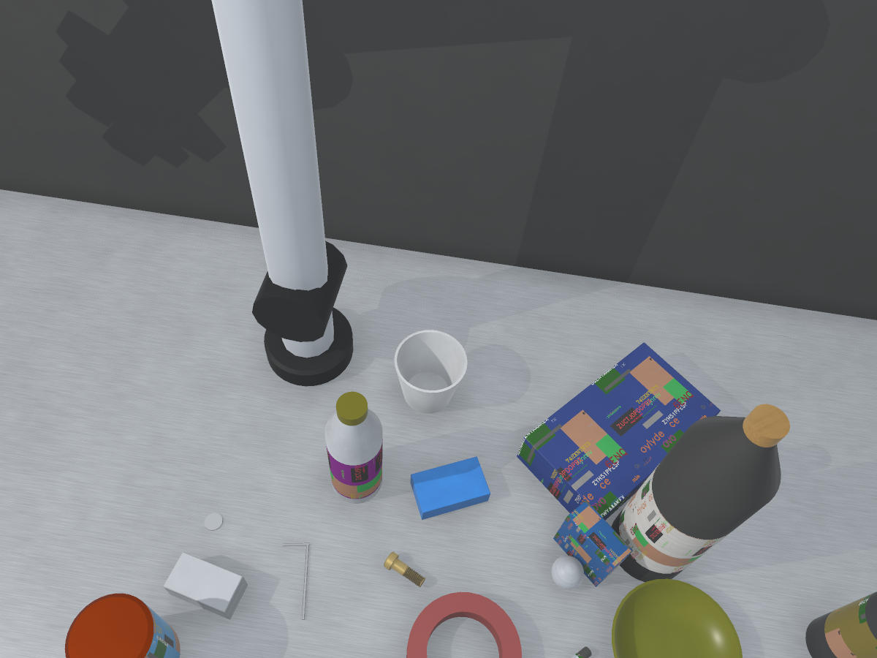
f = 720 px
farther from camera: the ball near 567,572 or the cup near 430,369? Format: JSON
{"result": "cup"}
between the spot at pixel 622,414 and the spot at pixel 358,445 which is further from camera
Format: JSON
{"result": "spot at pixel 622,414"}
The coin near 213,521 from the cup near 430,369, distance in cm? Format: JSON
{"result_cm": 31.1}
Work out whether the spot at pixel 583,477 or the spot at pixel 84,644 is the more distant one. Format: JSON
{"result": "spot at pixel 583,477"}
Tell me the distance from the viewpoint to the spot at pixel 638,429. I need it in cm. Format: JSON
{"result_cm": 83.7}
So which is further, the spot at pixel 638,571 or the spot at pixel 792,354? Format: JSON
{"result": "spot at pixel 792,354"}
